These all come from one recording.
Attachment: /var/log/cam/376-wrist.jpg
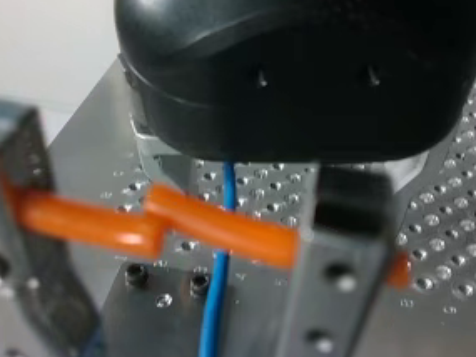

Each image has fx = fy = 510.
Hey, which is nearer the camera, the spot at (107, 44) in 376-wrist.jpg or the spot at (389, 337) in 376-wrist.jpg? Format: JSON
{"result": "spot at (389, 337) in 376-wrist.jpg"}

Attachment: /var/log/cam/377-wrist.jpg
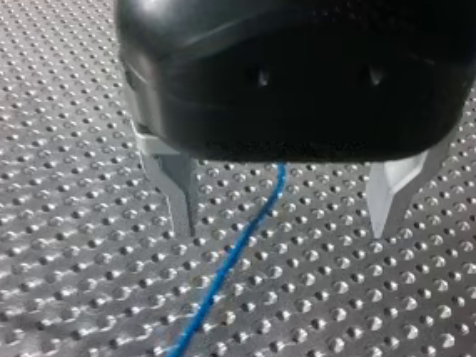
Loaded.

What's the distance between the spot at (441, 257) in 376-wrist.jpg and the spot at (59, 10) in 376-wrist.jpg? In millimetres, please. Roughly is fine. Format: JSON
{"result_mm": 1342}

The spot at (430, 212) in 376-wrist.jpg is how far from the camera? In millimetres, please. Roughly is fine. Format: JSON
{"result_mm": 295}

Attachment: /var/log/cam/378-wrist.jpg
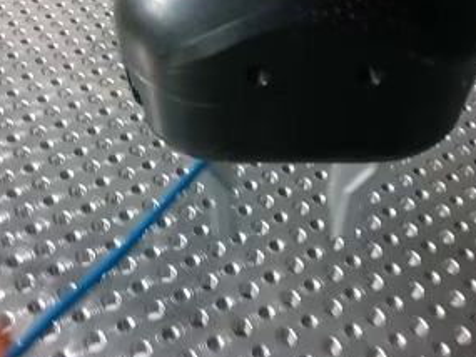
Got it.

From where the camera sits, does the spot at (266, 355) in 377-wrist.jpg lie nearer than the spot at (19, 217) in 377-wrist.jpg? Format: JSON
{"result": true}

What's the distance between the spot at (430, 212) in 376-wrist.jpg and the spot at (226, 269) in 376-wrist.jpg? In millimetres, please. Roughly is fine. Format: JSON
{"result_mm": 131}

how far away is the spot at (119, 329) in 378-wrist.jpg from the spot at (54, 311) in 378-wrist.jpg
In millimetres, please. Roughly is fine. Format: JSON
{"result_mm": 31}

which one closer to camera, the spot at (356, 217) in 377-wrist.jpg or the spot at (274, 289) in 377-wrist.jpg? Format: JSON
{"result": "spot at (274, 289) in 377-wrist.jpg"}

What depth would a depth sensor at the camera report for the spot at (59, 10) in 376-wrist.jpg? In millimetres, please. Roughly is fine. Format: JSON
{"result_mm": 1375}

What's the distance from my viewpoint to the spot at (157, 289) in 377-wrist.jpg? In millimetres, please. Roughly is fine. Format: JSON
{"result_mm": 288}

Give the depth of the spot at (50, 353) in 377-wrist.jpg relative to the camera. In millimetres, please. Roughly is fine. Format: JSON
{"result_mm": 253}

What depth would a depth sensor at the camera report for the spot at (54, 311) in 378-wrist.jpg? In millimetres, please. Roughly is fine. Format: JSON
{"result_mm": 224}

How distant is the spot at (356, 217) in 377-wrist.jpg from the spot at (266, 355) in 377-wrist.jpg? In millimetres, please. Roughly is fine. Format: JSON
{"result_mm": 128}

